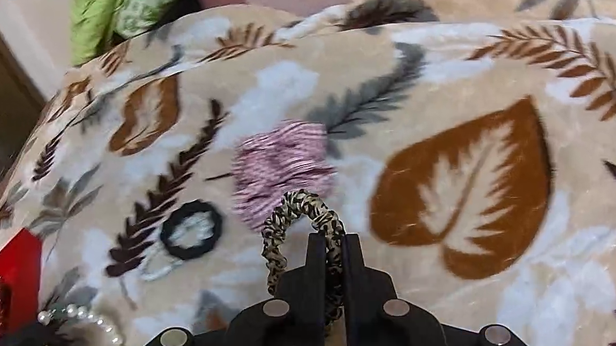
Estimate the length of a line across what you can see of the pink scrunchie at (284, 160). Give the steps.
Real size ≈ 7.7 cm
Edge pixels: (233, 195), (326, 143)
Size in the image = √((326 − 233)² + (195 − 143)²) = 107 px
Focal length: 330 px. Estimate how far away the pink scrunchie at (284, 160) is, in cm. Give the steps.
Distance = focal length × real size ÷ size in the image = 330 × 7.7 ÷ 107 = 23.7 cm
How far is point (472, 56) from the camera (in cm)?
28.3
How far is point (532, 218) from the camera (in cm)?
17.4
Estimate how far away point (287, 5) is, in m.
0.442
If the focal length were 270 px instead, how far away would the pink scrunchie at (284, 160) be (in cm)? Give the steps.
Distance = focal length × real size ÷ size in the image = 270 × 7.7 ÷ 107 = 19.4 cm
